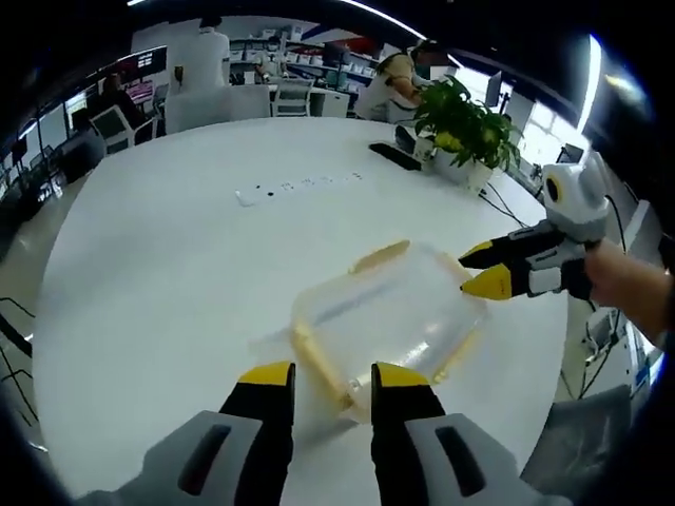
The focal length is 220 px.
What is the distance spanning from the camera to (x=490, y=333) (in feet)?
0.812

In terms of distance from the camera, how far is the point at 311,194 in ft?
1.244

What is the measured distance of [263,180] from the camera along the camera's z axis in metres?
0.386

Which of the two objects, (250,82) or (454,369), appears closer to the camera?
(454,369)

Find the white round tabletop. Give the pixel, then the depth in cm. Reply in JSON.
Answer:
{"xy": [158, 274], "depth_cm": 21.1}

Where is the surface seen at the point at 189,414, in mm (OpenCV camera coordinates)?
(-125, 132, 127)

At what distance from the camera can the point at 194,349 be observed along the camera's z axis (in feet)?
0.559

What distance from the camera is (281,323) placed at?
0.211m

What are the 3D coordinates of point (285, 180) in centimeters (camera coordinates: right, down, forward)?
(-9.2, -15.1, 39.7)

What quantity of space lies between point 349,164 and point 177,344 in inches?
19.57

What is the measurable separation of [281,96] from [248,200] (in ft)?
9.280

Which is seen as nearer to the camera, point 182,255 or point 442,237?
point 182,255

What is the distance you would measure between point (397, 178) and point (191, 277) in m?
0.485

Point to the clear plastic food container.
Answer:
(389, 322)

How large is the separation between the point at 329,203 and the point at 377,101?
3.911 feet

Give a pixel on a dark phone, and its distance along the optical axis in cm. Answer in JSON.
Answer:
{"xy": [397, 157], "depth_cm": 61.5}

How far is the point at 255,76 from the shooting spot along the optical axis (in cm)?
346.2

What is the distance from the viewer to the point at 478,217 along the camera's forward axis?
0.485m

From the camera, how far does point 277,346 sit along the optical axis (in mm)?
195

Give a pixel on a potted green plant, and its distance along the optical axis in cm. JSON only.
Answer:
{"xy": [464, 121], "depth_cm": 45.1}

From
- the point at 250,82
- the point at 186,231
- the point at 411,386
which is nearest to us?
the point at 411,386
